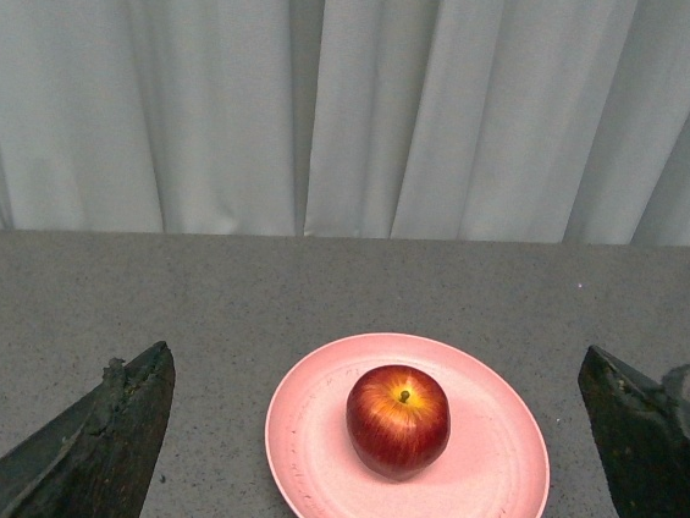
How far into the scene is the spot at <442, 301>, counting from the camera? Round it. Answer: The depth is 23 inches.
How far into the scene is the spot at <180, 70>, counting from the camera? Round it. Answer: The depth is 22 inches.
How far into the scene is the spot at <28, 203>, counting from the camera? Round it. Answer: The depth is 25 inches.
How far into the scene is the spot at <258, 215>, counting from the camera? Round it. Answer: The depth is 27 inches.
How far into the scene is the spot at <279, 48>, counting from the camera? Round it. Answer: The depth is 22 inches.
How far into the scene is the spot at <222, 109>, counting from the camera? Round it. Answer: The depth is 24 inches.
